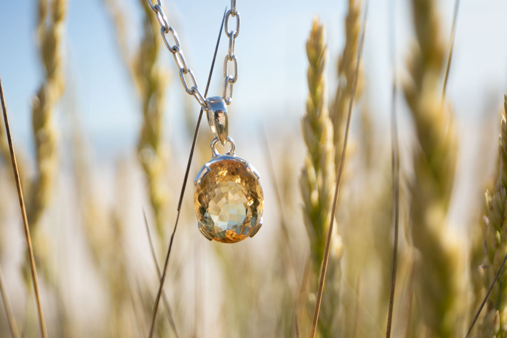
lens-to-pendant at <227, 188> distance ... 7 cm
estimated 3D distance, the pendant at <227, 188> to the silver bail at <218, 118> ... 1 cm
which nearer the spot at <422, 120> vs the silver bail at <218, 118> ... the spot at <422, 120>
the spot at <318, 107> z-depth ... 5 cm
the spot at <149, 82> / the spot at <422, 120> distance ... 6 cm
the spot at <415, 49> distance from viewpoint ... 3 cm
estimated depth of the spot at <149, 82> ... 8 cm
